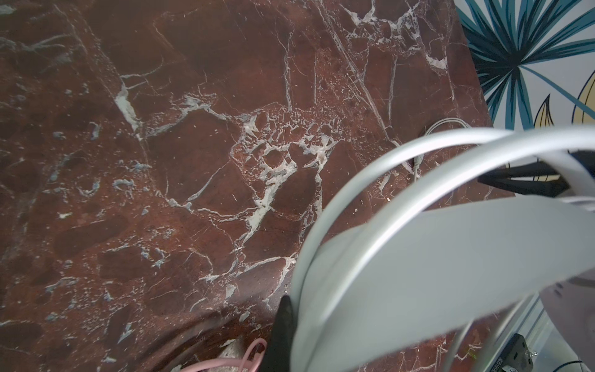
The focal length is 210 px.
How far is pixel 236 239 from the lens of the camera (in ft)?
0.772

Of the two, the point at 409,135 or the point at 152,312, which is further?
the point at 409,135

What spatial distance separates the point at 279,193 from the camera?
0.852 ft

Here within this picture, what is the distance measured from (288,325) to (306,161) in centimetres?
21.9

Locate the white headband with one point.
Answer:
(451,251)

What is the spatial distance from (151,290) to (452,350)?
46.2 centimetres

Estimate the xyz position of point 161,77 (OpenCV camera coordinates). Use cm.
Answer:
(-14.4, -10.8, 22.1)

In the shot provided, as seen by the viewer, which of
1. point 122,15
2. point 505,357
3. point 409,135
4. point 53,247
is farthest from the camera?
point 505,357

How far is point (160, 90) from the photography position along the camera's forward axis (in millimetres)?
220

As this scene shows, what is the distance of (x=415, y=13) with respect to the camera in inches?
15.67

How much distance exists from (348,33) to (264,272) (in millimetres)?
350

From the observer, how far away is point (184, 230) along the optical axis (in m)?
0.216

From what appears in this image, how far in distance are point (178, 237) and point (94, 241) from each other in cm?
6.7

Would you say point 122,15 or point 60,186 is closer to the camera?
point 60,186

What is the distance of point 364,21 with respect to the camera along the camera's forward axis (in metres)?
0.344

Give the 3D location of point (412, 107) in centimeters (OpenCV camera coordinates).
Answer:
(20.4, -13.0, 37.0)

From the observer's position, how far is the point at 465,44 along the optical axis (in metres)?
0.456

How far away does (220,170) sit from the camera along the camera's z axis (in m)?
0.236
